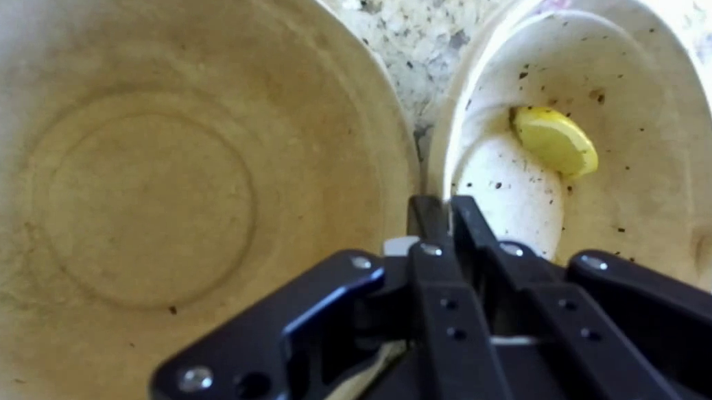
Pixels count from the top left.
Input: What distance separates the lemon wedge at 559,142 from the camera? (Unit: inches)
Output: 10.0
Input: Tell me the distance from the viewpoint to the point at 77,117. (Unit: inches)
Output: 8.2
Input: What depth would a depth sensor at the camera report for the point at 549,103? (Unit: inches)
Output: 10.0
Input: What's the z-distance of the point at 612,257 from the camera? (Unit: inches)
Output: 4.9
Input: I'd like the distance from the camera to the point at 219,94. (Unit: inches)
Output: 8.9
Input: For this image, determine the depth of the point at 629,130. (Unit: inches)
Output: 9.9
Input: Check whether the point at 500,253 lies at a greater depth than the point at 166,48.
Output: no
